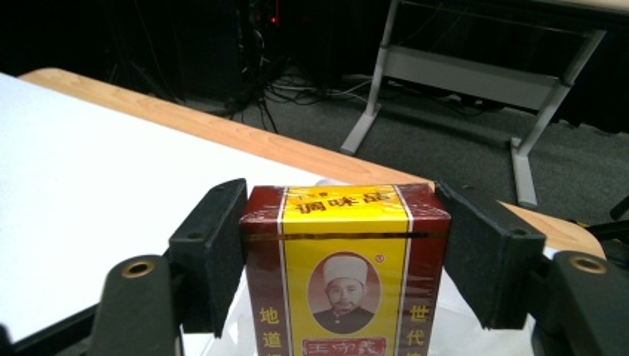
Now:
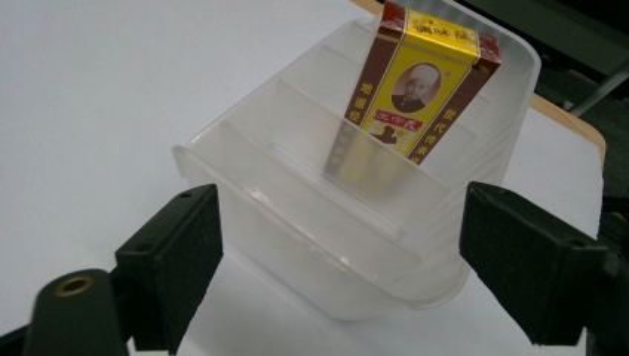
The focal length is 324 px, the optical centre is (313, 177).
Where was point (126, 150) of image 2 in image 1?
out of view
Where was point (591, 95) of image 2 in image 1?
[533, 129]
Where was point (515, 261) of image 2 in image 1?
on the gripper
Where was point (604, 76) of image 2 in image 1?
[537, 111]
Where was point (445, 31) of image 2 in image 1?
moved
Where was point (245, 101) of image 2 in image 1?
out of view
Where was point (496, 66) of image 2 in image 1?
moved
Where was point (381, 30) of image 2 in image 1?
moved
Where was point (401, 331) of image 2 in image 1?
out of view
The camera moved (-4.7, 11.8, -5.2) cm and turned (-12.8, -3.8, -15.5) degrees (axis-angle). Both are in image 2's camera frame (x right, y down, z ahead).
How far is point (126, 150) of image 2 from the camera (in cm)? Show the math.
Match in image 1: out of view, so can't triangulate
Estimated depth ≈ 22.6 cm
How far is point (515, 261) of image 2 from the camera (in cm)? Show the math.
Match in image 1: it moves with the camera, so can't triangulate
Estimated depth ≈ 7.4 cm
